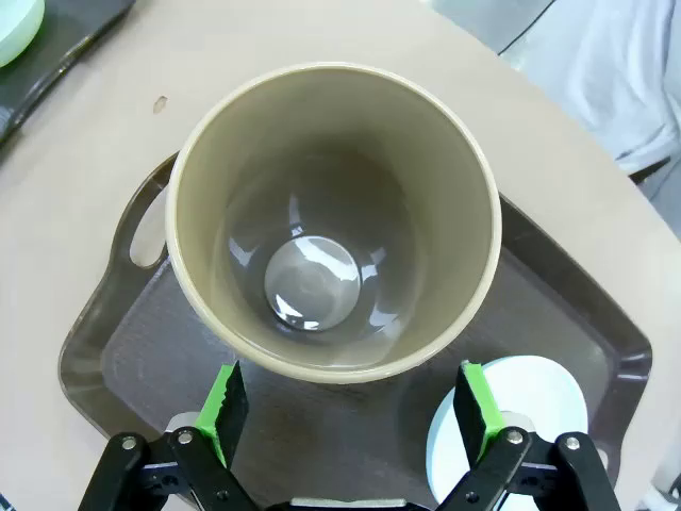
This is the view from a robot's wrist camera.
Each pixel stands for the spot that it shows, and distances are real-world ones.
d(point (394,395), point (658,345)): 27.7 centimeters
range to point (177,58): 27.0 centimeters
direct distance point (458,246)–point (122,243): 19.7 centimeters
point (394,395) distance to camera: 24.3 centimeters
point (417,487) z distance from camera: 23.4 centimeters
